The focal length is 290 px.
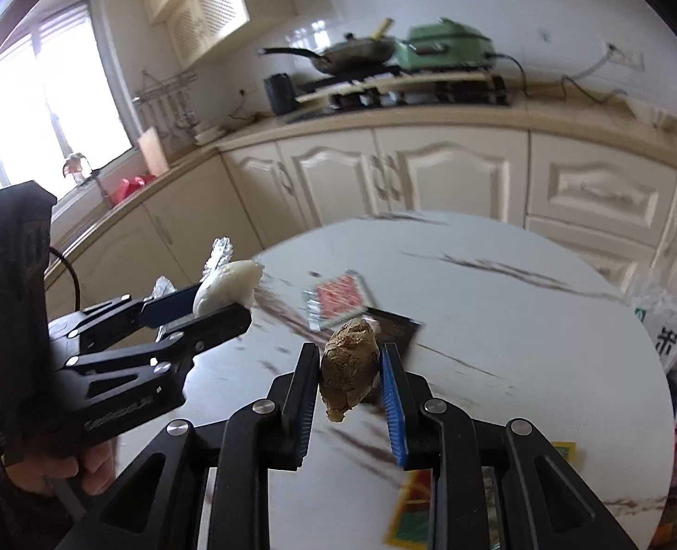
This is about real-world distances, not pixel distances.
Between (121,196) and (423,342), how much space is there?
1422 mm

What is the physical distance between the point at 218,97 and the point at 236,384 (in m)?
1.921

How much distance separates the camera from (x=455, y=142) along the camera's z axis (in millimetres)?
589

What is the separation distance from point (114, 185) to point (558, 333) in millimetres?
1755

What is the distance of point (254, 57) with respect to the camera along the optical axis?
128.3 cm

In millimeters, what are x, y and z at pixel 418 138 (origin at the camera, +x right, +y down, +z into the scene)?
(196, -338, 639)

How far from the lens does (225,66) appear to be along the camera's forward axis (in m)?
1.423

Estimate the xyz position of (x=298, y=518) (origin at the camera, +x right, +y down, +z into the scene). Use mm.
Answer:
(-29, 166, 143)

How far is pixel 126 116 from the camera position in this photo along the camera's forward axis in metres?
1.170

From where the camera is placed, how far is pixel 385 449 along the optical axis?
0.172 meters

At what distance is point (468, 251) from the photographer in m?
0.303

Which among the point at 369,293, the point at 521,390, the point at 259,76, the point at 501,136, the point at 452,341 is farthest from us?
the point at 259,76

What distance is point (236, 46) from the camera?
119.6 centimetres

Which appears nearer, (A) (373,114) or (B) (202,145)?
(A) (373,114)

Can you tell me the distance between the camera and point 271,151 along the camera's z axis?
3.186 ft

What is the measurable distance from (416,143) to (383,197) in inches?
8.48

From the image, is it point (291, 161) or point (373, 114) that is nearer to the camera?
point (373, 114)
